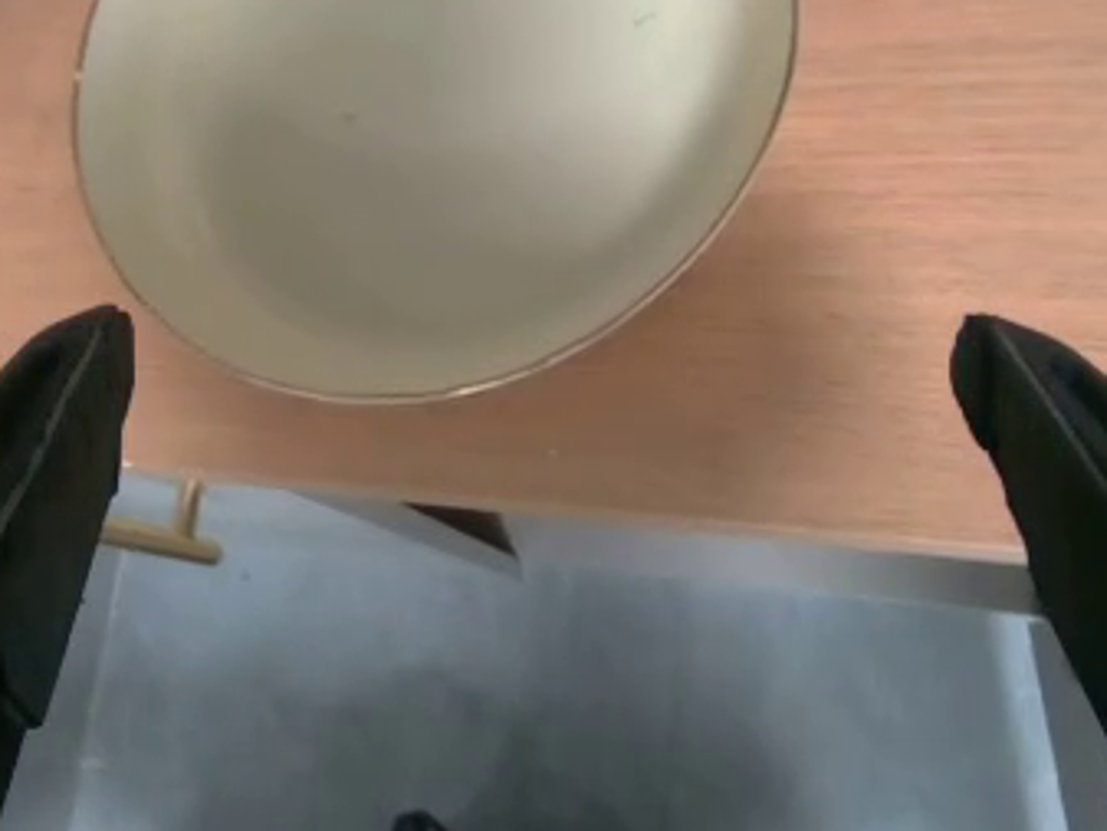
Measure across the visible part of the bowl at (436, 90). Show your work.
Real size ≈ 15.2 cm
Edge pixels: (77, 90), (783, 90)
Size in the image = 783 - 77 = 706 px
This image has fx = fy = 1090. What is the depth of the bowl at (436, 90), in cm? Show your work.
Distance from the camera = focal length · real size / size in the image = 1090 · 15.2 / 706 = 23.5 cm
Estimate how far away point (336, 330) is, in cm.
22.3
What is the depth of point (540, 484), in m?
0.202
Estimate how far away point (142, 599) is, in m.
1.047
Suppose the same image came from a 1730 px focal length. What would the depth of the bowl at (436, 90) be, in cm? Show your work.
Distance from the camera = focal length · real size / size in the image = 1730 · 15.2 / 706 = 37.2 cm
